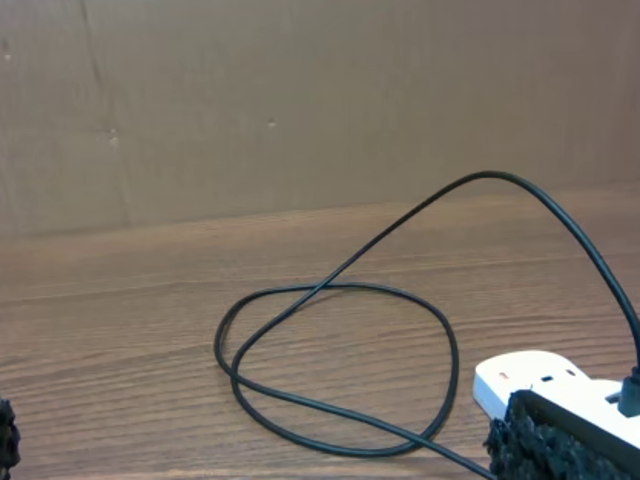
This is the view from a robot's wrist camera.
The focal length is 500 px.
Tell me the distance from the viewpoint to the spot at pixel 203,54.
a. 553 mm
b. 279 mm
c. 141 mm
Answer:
a
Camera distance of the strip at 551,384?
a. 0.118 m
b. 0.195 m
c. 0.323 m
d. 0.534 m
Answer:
c
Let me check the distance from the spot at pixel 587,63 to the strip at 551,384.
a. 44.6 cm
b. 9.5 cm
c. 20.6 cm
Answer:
a
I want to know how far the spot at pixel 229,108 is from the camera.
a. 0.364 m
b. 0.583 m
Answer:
b
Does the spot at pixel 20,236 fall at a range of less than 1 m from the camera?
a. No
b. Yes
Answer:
b
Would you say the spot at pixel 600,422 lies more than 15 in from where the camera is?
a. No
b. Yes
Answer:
a
